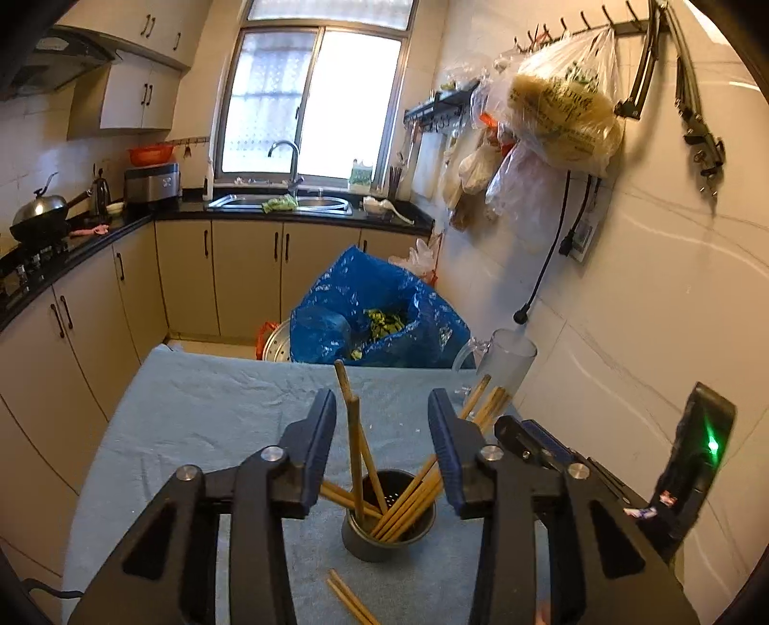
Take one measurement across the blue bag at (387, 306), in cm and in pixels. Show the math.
True size ≈ 40.3 cm
Opposite edges: (300, 303), (454, 310)
Apparent size = sqrt((454 - 300)^2 + (310 - 303)^2) = 154 px
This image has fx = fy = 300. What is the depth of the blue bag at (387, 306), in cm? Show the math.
Depth = focal length * true size / apparent size = 300 * 40.3 / 154 = 78.5 cm
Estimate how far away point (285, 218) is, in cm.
125.4
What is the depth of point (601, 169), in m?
0.376
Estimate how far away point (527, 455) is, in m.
0.158
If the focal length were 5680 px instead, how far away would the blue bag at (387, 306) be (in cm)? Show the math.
Depth = focal length * true size / apparent size = 5680 * 40.3 / 154 = 1486.4 cm
